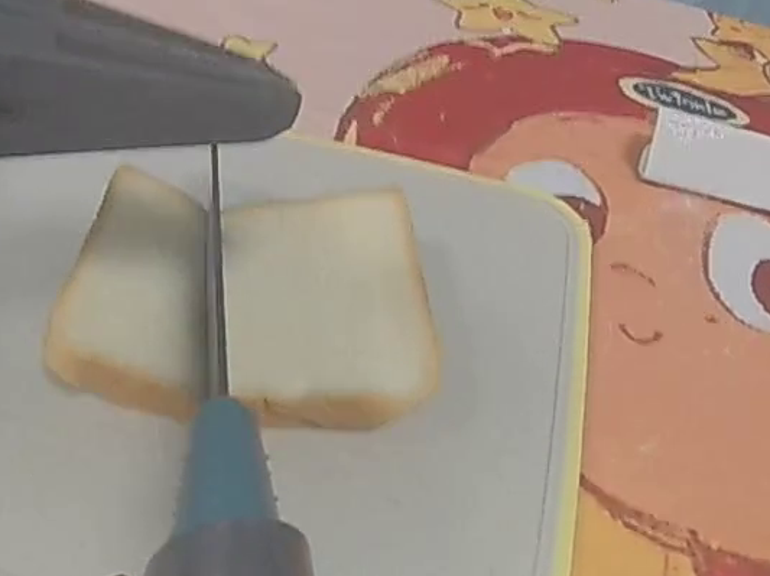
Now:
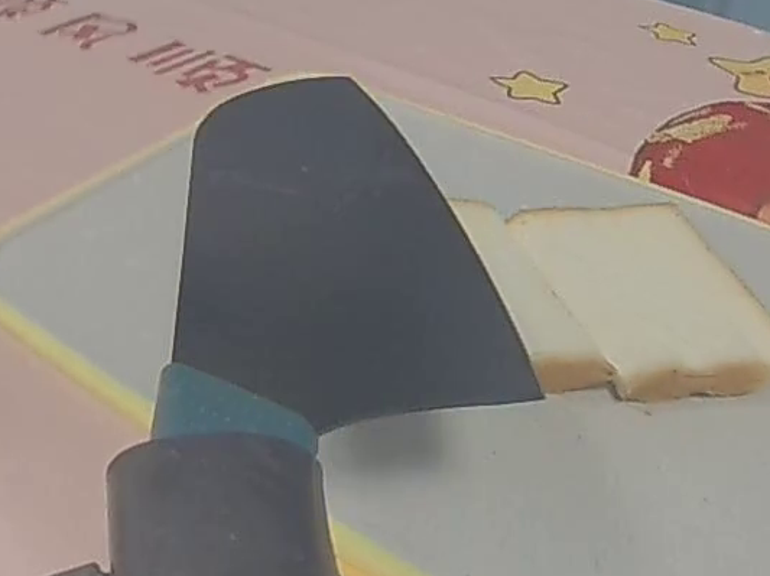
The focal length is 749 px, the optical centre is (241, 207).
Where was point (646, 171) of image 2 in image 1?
[353, 132]
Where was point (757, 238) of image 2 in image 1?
[465, 196]
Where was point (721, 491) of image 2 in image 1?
[415, 492]
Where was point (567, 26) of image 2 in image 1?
out of view
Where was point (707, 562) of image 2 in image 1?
[400, 575]
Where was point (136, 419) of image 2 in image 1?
out of view
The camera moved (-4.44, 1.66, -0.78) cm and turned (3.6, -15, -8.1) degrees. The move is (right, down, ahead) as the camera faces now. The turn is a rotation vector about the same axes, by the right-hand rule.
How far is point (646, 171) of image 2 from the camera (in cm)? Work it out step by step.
Match in image 1: (353, 132)
Lens distortion: too large to triangulate
Depth by eye ≈ 28.6 cm
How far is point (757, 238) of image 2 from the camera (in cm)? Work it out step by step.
Match in image 1: (465, 196)
Lens distortion: too large to triangulate
Depth by eye ≈ 23.9 cm
